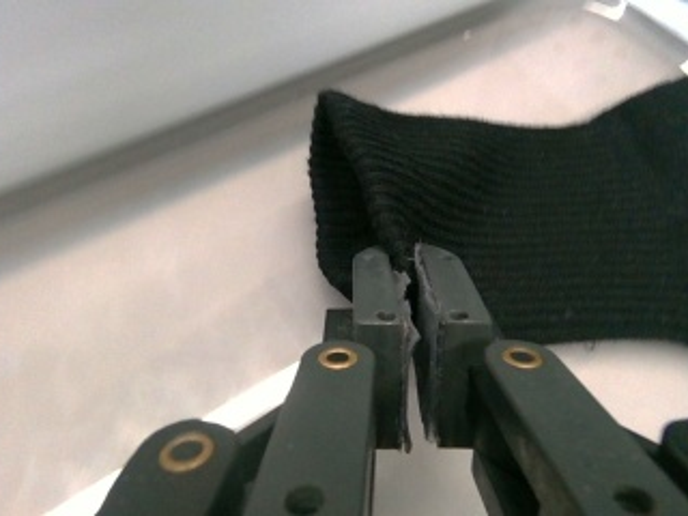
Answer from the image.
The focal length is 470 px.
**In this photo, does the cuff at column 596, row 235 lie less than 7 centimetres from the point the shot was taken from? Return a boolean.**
False

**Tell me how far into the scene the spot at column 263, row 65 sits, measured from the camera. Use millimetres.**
150 millimetres.

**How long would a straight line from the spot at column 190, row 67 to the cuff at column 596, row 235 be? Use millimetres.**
126 millimetres or so.

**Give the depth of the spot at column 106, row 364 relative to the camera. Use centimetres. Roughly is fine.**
Estimated at 12 centimetres.

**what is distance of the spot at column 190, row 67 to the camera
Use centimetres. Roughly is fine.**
Close to 14 centimetres.

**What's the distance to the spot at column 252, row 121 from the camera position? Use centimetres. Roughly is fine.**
That's 16 centimetres.

